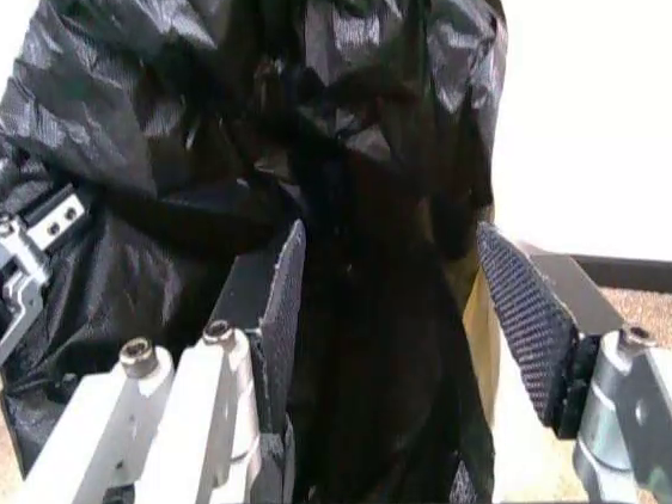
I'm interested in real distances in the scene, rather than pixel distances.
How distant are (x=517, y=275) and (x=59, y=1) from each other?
0.677 ft

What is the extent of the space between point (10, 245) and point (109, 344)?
0.057m

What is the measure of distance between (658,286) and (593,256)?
0.394 ft

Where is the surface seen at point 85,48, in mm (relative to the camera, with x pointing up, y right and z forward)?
(70, -115, 177)

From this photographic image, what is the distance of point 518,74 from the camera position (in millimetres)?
462

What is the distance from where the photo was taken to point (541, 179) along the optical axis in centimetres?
54.6

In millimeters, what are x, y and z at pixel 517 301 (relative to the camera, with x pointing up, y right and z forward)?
(-10, 50, 106)

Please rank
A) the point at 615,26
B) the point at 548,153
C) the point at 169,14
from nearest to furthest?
1. the point at 169,14
2. the point at 615,26
3. the point at 548,153

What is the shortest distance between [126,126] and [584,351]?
19.1cm

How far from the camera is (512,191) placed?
1.870ft

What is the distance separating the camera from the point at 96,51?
178mm

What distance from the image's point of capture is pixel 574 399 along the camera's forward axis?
3.32 inches

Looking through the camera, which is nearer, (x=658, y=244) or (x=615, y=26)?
(x=615, y=26)

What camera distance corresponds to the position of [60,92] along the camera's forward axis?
18.3cm

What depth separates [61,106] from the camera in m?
0.186

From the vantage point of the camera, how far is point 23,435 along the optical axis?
0.193m

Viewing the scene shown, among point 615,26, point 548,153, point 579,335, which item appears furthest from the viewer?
point 548,153

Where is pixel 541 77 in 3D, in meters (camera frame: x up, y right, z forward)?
(0.160, 0.249, 0.458)

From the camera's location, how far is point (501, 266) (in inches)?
4.54

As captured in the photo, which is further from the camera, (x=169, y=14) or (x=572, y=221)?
(x=572, y=221)

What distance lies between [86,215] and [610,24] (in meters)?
0.508

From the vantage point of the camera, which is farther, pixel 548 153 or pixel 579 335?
pixel 548 153

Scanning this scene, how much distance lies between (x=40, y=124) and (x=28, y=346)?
0.083m
